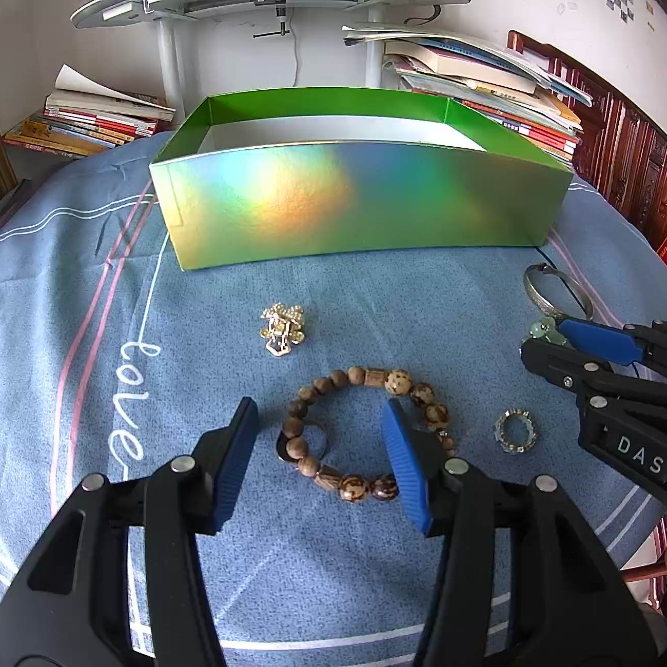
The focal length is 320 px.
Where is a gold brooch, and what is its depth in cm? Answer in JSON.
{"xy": [282, 329], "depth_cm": 14.1}
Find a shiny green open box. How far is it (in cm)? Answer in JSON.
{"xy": [359, 206], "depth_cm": 16.3}
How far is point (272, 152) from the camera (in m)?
0.13
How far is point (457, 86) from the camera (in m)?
0.29
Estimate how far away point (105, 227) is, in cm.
22.2
